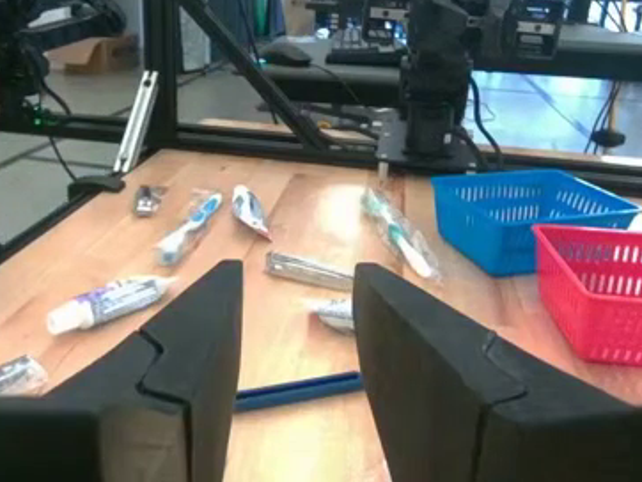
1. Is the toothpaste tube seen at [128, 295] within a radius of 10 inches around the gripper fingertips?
No.
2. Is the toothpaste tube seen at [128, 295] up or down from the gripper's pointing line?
Down.
